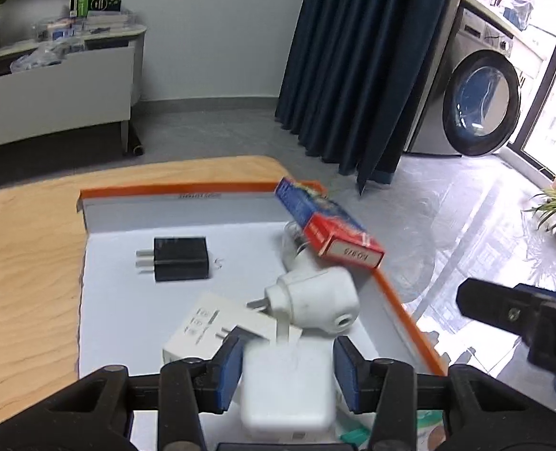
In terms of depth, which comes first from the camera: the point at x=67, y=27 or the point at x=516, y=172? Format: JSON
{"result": "point at x=67, y=27"}
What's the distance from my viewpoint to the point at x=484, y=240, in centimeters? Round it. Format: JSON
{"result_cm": 126}
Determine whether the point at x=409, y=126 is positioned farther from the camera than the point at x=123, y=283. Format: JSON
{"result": true}
